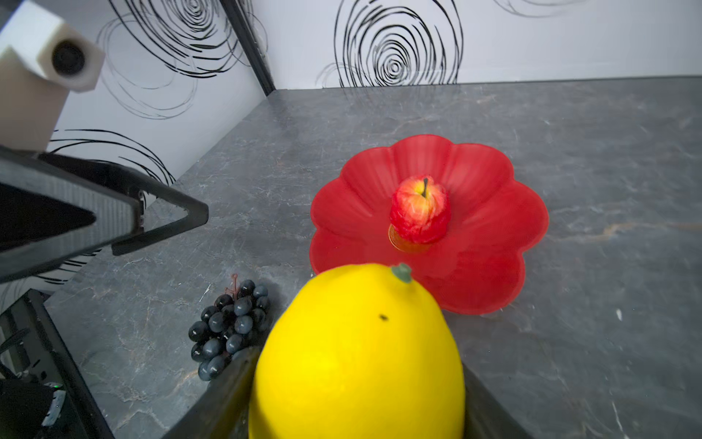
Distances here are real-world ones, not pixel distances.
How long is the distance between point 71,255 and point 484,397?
0.17 meters

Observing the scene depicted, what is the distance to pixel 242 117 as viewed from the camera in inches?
30.62

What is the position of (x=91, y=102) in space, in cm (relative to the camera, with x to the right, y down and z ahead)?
(-51.3, -22.0, 49.9)

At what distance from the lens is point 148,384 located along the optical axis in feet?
0.97

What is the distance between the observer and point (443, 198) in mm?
261

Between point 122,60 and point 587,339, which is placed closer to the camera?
point 587,339

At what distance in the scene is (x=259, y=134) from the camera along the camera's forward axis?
24.55 inches

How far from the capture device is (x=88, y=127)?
503mm

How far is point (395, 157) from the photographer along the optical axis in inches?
14.31

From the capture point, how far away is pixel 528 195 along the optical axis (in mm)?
251

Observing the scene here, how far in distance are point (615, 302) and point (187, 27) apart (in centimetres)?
90.6

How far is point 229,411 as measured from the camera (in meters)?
0.07

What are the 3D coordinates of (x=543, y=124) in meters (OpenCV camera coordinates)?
(0.306, -0.134, 0.374)

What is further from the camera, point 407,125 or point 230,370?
point 407,125

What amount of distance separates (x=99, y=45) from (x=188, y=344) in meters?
0.59

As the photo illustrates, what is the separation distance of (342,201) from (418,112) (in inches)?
10.44

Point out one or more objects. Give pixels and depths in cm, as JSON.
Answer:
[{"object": "red flower-shaped fruit bowl", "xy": [494, 212], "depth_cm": 28.0}]

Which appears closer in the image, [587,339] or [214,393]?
[214,393]
